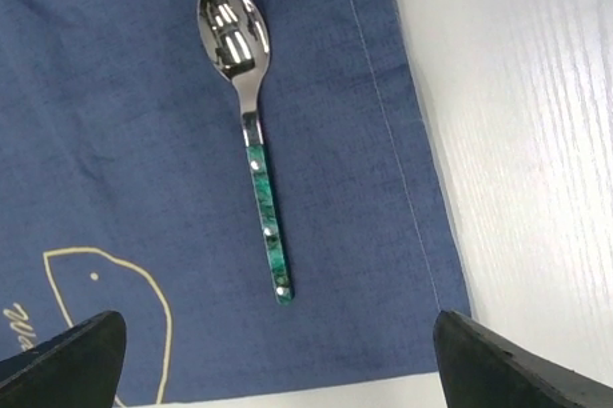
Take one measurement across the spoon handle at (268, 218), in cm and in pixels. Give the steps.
True size ~ 13.4 cm
Edge pixels: (248, 114), (286, 303)
Size in the image = sqrt((286 - 248)**2 + (303 - 114)**2) = 193 px
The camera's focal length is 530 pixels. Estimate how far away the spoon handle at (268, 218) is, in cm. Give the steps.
Distance = focal length * true size / size in the image = 530 * 13.4 / 193 = 36.8 cm
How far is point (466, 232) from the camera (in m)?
0.321
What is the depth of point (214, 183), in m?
0.360
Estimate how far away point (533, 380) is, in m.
0.093
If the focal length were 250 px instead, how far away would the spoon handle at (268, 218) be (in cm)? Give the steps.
Distance = focal length * true size / size in the image = 250 * 13.4 / 193 = 17.4 cm
